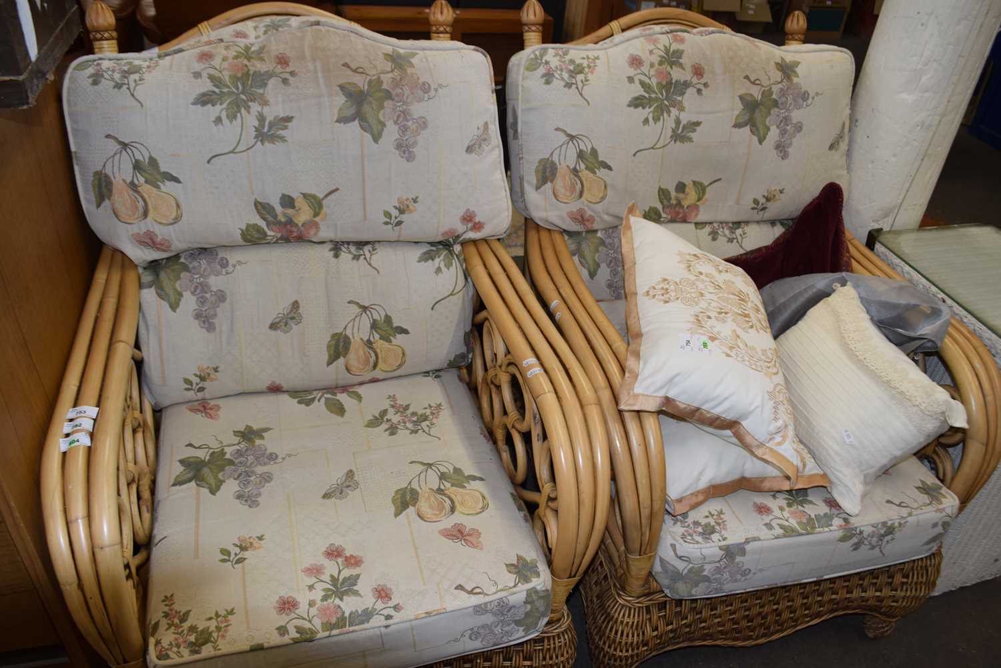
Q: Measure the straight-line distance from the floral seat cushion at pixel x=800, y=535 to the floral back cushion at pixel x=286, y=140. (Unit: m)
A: 1.03
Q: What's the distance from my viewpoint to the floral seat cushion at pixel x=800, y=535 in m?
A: 1.51
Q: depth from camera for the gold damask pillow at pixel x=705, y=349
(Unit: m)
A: 1.43
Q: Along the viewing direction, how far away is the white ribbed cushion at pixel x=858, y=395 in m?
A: 1.51
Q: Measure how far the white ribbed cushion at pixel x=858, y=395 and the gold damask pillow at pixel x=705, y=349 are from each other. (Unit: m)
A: 0.28
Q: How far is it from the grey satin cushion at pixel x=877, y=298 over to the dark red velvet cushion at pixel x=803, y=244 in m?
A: 0.22
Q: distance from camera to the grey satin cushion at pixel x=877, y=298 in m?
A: 1.61
